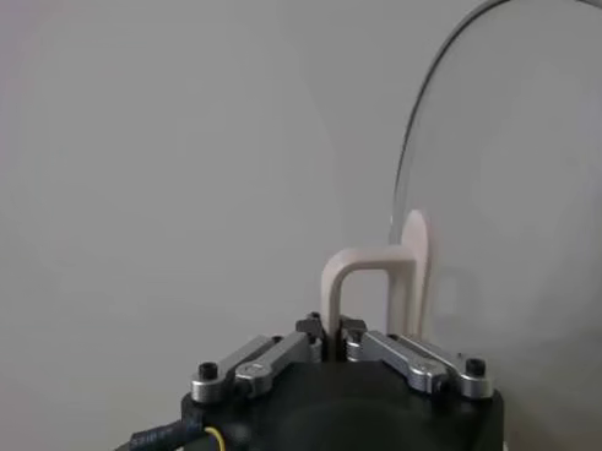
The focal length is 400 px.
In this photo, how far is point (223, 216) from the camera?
0.627 metres

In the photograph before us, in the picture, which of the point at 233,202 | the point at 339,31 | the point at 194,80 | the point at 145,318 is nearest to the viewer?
the point at 339,31

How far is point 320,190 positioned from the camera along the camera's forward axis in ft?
1.946

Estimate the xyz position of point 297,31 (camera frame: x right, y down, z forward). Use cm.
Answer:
(-0.5, -25.6, 53.2)

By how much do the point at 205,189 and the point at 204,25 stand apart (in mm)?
228

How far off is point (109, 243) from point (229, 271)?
0.205 meters

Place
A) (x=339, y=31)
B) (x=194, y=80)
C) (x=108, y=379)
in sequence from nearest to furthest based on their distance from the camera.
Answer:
1. (x=339, y=31)
2. (x=194, y=80)
3. (x=108, y=379)

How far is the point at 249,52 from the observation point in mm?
549

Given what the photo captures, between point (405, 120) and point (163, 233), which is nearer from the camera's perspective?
point (405, 120)

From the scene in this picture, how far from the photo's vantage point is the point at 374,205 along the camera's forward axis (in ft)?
1.933

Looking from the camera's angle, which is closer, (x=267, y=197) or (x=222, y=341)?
(x=267, y=197)

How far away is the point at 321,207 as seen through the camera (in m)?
0.601

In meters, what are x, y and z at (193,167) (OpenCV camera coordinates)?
(-0.163, -0.088, 0.611)

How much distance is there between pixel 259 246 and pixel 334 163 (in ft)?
0.577

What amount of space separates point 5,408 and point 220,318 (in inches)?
20.65

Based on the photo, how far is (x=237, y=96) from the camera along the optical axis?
56.9 centimetres

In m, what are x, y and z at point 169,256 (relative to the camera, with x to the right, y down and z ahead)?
(-0.215, 0.051, 0.663)

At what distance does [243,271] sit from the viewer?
0.652 metres

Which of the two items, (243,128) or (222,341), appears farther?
(222,341)

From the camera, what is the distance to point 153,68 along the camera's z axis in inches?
22.70

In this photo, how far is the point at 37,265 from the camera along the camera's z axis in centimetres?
69.8

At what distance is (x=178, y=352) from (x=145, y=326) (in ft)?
0.244

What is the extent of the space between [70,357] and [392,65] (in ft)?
2.465
